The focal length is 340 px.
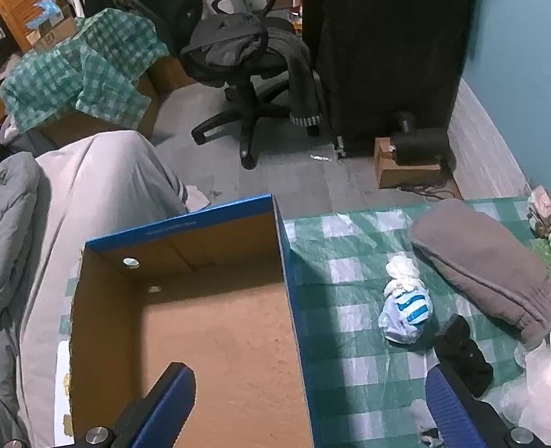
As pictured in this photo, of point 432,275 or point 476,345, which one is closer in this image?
point 476,345

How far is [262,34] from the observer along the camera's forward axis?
0.94 meters

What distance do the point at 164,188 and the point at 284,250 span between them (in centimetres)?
105.2

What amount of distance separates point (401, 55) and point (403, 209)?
0.79m

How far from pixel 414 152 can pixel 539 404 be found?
1077mm

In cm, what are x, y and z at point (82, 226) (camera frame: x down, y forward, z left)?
(-1.4, 86.6, 56.6)

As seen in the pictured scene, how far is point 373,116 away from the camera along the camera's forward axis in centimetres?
117.7

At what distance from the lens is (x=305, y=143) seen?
4.853ft

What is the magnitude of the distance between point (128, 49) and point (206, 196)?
98.1cm

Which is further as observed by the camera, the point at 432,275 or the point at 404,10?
the point at 404,10

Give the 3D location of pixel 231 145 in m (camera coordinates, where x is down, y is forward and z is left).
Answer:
(-0.377, 1.563, 0.210)

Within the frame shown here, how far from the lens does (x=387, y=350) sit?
31.9cm

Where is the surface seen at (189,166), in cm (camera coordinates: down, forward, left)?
(-27.9, 154.8, 41.3)

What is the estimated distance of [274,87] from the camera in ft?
5.22

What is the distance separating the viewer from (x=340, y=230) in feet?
1.33

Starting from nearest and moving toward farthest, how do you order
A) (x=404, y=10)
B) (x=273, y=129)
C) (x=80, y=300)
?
1. (x=80, y=300)
2. (x=404, y=10)
3. (x=273, y=129)

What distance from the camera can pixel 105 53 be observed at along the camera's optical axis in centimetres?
132.9

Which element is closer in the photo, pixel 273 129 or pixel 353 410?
pixel 353 410

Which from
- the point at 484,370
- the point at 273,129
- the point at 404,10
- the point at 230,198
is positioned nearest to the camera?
the point at 484,370

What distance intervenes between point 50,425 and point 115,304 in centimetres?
56.5

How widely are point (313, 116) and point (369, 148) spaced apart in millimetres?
273

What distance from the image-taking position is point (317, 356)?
1.085ft

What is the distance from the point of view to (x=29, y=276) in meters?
0.81
